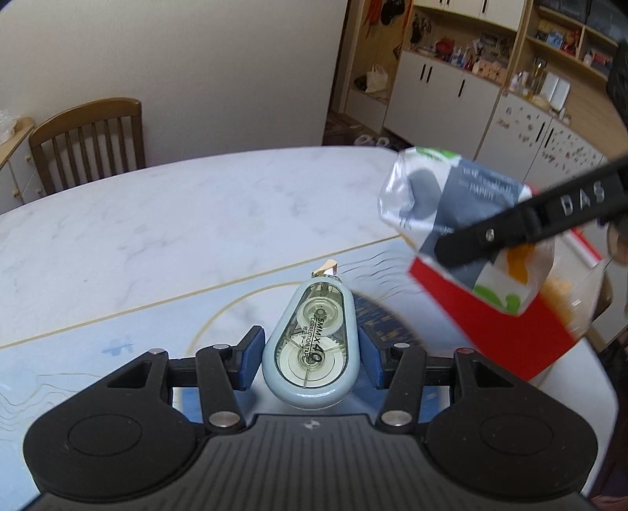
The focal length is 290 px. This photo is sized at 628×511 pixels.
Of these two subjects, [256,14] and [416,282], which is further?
[256,14]

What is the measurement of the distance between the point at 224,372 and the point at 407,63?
8.736 feet

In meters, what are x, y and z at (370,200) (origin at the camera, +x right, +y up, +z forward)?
(0.097, 0.101, 0.467)

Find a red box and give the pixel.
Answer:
(505, 318)

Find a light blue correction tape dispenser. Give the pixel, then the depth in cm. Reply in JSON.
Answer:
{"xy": [310, 346], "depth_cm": 13.7}

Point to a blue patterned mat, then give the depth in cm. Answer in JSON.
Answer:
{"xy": [79, 354], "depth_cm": 21.4}

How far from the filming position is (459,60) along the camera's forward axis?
1.770 meters

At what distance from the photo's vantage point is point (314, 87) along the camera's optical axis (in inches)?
45.35

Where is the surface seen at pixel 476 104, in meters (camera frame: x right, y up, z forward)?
(1.154, 1.101, 1.602)

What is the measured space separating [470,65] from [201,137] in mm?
2112

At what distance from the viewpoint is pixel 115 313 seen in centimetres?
25.5

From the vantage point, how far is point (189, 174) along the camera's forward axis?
44.7 cm

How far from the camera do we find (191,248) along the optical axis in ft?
1.105

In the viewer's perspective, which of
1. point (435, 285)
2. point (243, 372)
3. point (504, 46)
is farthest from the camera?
point (504, 46)

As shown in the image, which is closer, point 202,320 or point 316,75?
point 202,320

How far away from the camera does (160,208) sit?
1.246 feet

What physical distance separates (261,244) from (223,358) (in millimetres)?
263

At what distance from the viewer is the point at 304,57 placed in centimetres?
102.1

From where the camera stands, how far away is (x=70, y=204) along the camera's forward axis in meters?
0.358

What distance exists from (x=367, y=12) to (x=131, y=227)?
10.046ft
